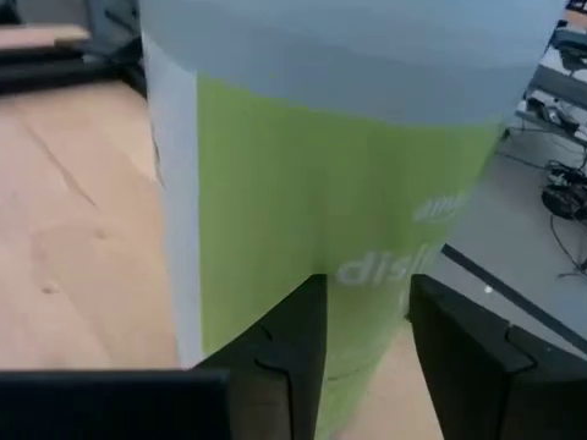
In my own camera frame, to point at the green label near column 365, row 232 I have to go up.
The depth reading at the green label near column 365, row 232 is 9.9 centimetres.
